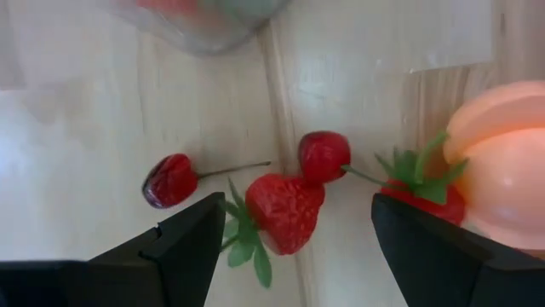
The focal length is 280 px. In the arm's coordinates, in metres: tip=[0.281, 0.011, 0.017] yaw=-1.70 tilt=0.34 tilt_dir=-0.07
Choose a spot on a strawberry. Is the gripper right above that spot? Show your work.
Strawberry: pixel (285, 211)
Going straight down, the gripper lands at: (300, 204)
Error right in the picture ~ -0.006 m
Error up in the picture ~ -0.003 m
Picture right, in the arm's axes = (cos(yaw), sin(yaw)) = (cos(-1.70), sin(-1.70)) = (-0.129, -0.992)
Picture up, in the arm's axes = (-sin(yaw), cos(yaw)) = (0.992, -0.129)
Move = error right * picture right + error up * picture up = -0.006 * (-0.129, -0.992) + (-0.003) * (0.992, -0.129) = (-0.002, 0.006) m
Goal = tip + move = (0.281, 0.011) + (-0.002, 0.006) = (0.279, 0.017) m
Length of the move = sqrt((-0.002)**2 + 0.006**2) = 0.006 m
Lined up (within 0.02 m)? 0.006 < 0.02, so yes
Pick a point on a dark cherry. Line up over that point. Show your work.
Dark cherry: pixel (171, 180)
Going straight down, the gripper lands at: (300, 204)
Error right in the picture ~ -0.052 m
Error up in the picture ~ 0.009 m
Picture right, in the arm's axes = (cos(yaw), sin(yaw)) = (cos(-1.70), sin(-1.70)) = (-0.129, -0.992)
Picture up, in the arm's axes = (-sin(yaw), cos(yaw)) = (0.992, -0.129)
Move = error right * picture right + error up * picture up = -0.052 * (-0.129, -0.992) + 0.009 * (0.992, -0.129) = (0.016, 0.050) m
Goal = tip + move = (0.281, 0.011) + (0.016, 0.050) = (0.297, 0.061) m
Length of the move = sqrt(0.016**2 + 0.050**2) = 0.052 m
Lined up before the move (within 0.02 m)? 0.052 >= 0.02, so no
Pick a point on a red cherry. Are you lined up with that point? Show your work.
Red cherry: pixel (324, 155)
Going straight down, the gripper lands at: (300, 204)
Error right in the picture ~ 0.010 m
Error up in the picture ~ 0.019 m
Picture right, in the arm's axes = (cos(yaw), sin(yaw)) = (cos(-1.70), sin(-1.70)) = (-0.129, -0.992)
Picture up, in the arm's axes = (-sin(yaw), cos(yaw)) = (0.992, -0.129)
Move = error right * picture right + error up * picture up = 0.010 * (-0.129, -0.992) + 0.019 * (0.992, -0.129) = (0.018, -0.012) m
Goal = tip + move = (0.281, 0.011) + (0.018, -0.012) = (0.299, -0.001) m
Length of the move = sqrt(0.018**2 + (-0.012)**2) = 0.022 m
Lined up (within 0.02 m)? 0.022 >= 0.02, so no
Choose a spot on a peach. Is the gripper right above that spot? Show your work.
Peach: pixel (502, 162)
Going straight down, the gripper lands at: (300, 204)
Error right in the picture ~ 0.069 m
Error up in the picture ~ 0.016 m
Picture right, in the arm's axes = (cos(yaw), sin(yaw)) = (cos(-1.70), sin(-1.70)) = (-0.129, -0.992)
Picture up, in the arm's axes = (-sin(yaw), cos(yaw)) = (0.992, -0.129)
Move = error right * picture right + error up * picture up = 0.069 * (-0.129, -0.992) + 0.016 * (0.992, -0.129) = (0.007, -0.071) m
Goal = tip + move = (0.281, 0.011) + (0.007, -0.071) = (0.288, -0.060) m
Length of the move = sqrt(0.007**2 + (-0.071)**2) = 0.071 m
Lined up (within 0.02 m)? 0.071 >= 0.02, so no
